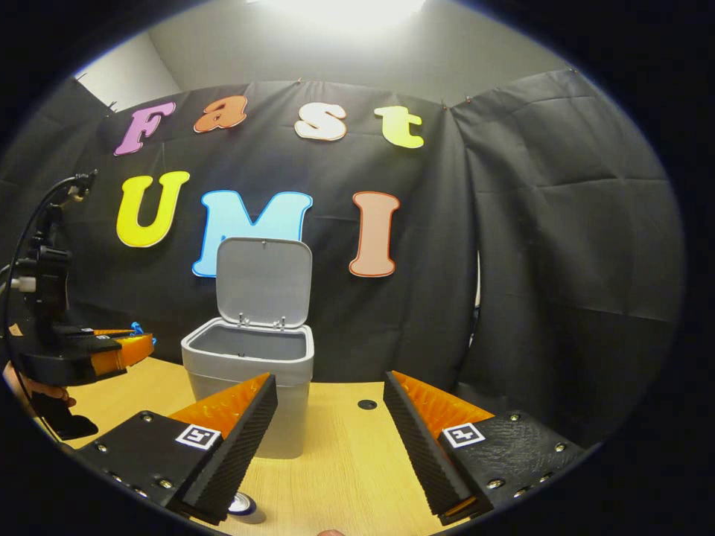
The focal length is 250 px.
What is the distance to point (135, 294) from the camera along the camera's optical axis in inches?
20.72

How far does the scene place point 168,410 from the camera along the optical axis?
29.9 centimetres

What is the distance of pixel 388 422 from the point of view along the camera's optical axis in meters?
0.448

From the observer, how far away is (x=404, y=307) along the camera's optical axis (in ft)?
2.523

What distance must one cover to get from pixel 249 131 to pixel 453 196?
0.757 meters

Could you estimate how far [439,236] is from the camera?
756mm

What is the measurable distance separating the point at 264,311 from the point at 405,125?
894 mm

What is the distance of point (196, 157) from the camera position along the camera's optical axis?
1.933ft

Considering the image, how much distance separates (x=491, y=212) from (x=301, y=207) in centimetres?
59.9

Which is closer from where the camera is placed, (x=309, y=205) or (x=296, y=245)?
(x=296, y=245)

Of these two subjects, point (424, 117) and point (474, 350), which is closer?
point (474, 350)

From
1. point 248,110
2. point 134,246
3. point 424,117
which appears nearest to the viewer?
point 134,246

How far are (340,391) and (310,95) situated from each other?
119.3cm

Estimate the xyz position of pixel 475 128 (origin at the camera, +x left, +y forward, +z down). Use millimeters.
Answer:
(-485, 692, -617)

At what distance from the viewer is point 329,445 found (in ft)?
1.140

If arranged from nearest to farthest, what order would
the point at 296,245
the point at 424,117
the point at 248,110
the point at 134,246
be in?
the point at 296,245, the point at 134,246, the point at 248,110, the point at 424,117

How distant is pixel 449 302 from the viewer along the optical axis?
28.79 inches

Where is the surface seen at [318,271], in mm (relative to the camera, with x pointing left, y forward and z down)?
(114, 691, 11)

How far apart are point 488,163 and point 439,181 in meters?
0.207

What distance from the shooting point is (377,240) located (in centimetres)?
73.9

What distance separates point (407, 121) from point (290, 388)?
1028 millimetres

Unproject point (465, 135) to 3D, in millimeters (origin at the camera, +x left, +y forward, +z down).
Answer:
(-453, 740, -596)
